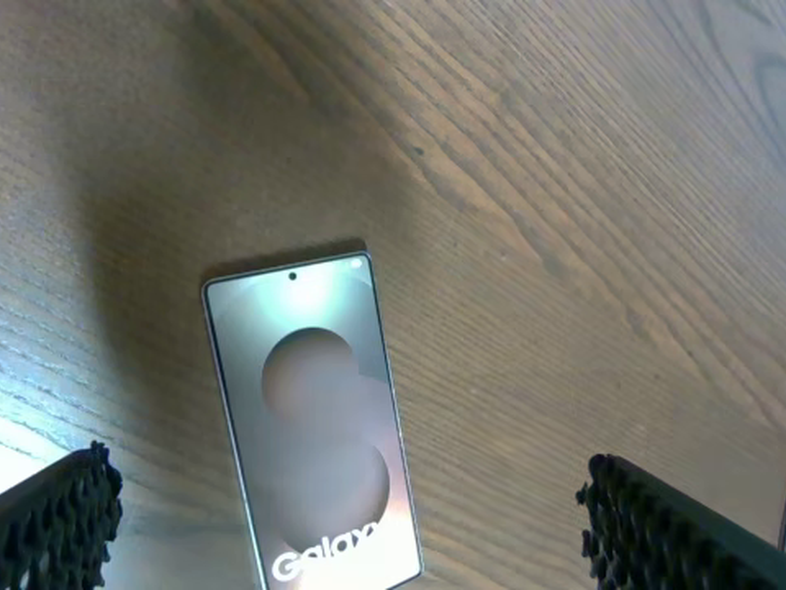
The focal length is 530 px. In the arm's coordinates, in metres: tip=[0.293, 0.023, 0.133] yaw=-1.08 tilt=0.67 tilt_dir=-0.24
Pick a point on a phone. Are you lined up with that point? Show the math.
Phone: at (318, 428)
Where the gripper would land if it went straight down: (197, 381)
Error right in the picture: about 0.052 m
Error up in the picture: about -0.023 m
Picture right, in the arm's axes = (cos(yaw), sin(yaw)) = (cos(-1.08), sin(-1.08)) = (0.471, -0.882)
Picture up, in the arm's axes = (-sin(yaw), cos(yaw)) = (0.882, 0.471)
Move = error right * picture right + error up * picture up = 0.052 * (0.471, -0.882) + (-0.023) * (0.882, 0.471) = (0.004, -0.057) m
Target = tip + move = (0.293, 0.023) + (0.004, -0.057) = (0.297, -0.034) m
Length of the move = sqrt(0.004^2 + (-0.057)^2) = 0.057 m
Lined up (within 0.02 m)? 0.057 >= 0.02, so no
